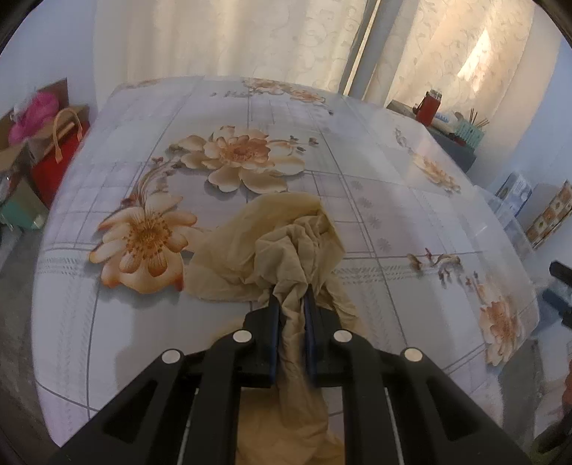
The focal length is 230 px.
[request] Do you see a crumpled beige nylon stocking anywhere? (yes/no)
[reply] Yes.
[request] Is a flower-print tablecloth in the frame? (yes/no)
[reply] Yes.
